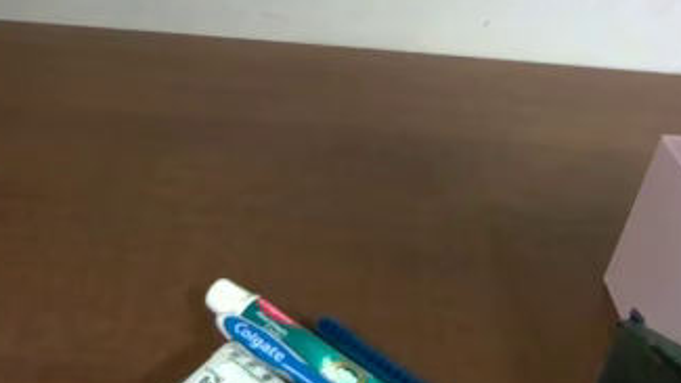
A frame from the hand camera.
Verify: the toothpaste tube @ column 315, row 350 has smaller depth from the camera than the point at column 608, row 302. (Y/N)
Y
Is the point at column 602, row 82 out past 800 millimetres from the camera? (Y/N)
N
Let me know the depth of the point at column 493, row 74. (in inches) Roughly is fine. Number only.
24
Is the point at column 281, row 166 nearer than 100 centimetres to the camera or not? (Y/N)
Y
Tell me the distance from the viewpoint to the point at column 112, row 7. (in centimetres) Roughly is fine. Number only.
59
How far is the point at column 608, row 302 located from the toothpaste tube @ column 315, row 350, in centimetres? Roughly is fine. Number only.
17
